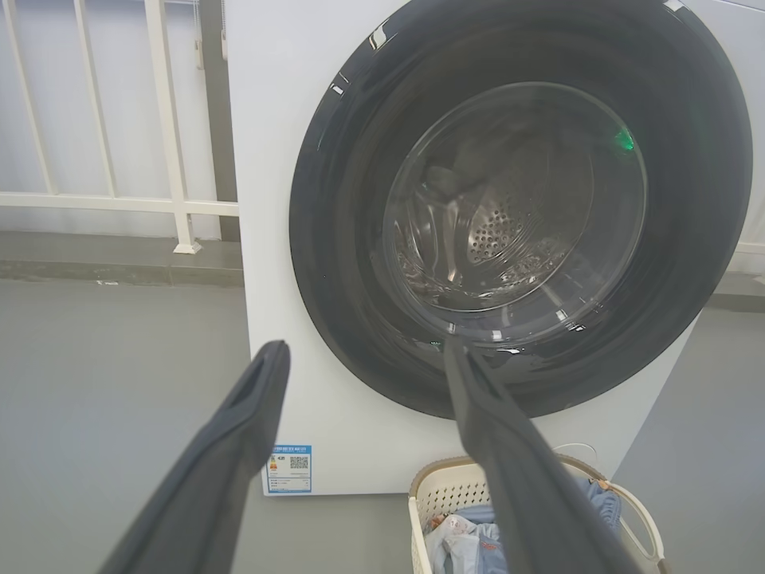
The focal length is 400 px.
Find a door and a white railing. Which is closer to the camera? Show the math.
Door: pixel (338, 264), depth ≈ 40.0 cm
White railing: pixel (52, 198), depth ≈ 105.7 cm
Comparison: 40.0 < 105.7
Answer: door
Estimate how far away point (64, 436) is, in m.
0.67
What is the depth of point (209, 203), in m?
1.12
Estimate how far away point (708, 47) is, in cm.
32.5
